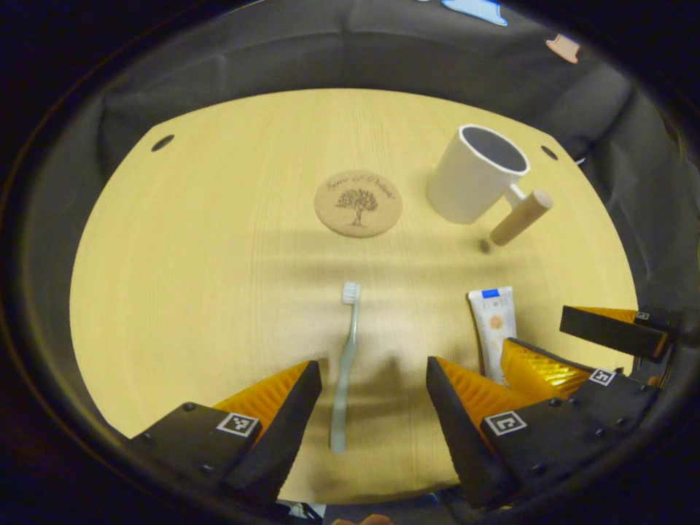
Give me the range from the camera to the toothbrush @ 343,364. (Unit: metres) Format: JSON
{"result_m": 0.169}
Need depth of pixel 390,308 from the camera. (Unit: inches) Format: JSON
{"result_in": 7.6}
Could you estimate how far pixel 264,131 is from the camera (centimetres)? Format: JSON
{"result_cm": 27.1}
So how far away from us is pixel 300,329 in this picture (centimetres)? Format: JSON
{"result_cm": 18.0}
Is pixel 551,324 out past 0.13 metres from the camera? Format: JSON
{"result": true}
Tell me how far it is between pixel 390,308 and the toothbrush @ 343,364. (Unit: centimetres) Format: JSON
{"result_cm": 6.7}
